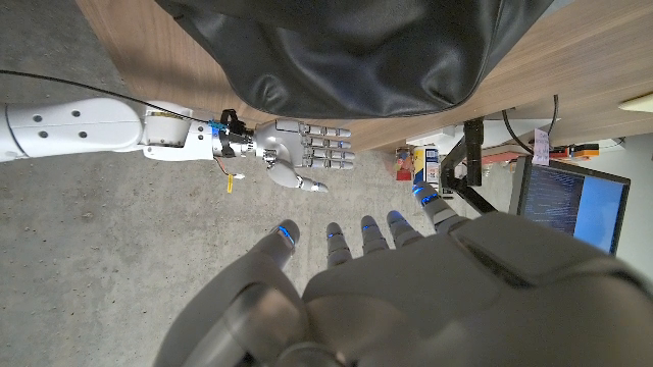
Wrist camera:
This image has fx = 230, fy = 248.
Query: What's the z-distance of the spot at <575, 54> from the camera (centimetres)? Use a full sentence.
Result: From the viewpoint of this photo, the spot at <575, 54> is 33.4 centimetres away.
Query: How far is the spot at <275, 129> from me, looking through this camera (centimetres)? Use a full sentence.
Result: Measured from the camera, the spot at <275, 129> is 46.5 centimetres away.
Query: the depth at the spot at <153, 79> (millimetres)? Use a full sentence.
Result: The spot at <153, 79> is at a depth of 439 millimetres.
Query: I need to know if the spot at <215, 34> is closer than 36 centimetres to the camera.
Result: yes
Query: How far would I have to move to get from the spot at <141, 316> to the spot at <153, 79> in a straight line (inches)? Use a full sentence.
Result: The Euclidean distance from the spot at <141, 316> to the spot at <153, 79> measures 25.1 inches.
